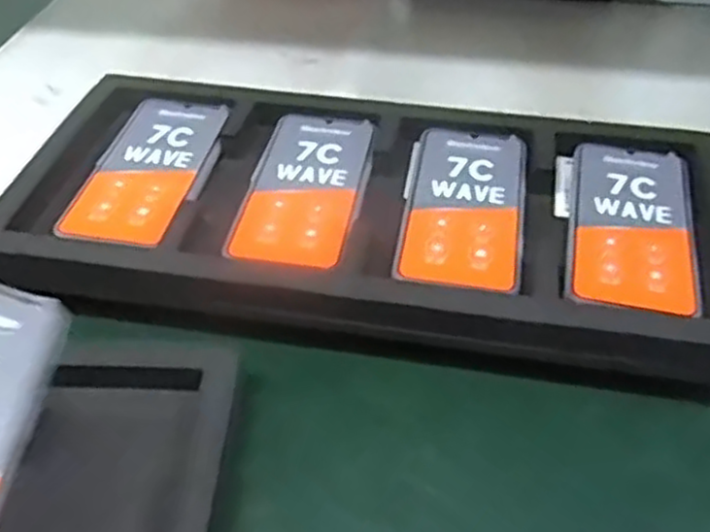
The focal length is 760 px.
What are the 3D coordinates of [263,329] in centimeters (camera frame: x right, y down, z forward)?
(-5.6, 3.9, 46.4)

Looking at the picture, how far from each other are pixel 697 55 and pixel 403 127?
1.272 ft

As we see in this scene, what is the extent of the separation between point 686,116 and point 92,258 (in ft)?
1.593

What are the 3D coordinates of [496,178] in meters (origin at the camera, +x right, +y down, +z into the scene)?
(0.100, -0.062, 0.534)

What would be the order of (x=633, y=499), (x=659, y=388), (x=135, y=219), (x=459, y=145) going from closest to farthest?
(x=633, y=499), (x=659, y=388), (x=135, y=219), (x=459, y=145)

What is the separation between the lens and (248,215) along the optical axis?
0.505m

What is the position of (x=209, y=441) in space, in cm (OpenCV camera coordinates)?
(-7.6, 9.2, 39.7)

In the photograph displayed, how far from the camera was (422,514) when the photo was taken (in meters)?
0.393

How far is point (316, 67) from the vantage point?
70.2 centimetres

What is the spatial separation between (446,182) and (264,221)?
130mm

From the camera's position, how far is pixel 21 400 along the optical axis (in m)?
0.336

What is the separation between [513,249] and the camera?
19.00 inches

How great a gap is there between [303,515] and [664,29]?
0.654 m

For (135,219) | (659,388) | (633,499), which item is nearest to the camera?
(633,499)

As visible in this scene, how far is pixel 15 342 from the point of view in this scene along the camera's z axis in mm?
345

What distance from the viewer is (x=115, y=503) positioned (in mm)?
381

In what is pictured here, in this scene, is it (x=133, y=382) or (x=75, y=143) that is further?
(x=75, y=143)

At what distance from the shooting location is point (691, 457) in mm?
414

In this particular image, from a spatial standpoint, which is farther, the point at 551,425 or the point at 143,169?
the point at 143,169

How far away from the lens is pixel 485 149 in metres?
0.557

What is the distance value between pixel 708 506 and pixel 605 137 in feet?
0.904

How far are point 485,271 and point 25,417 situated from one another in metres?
0.270

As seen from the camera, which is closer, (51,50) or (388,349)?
(388,349)
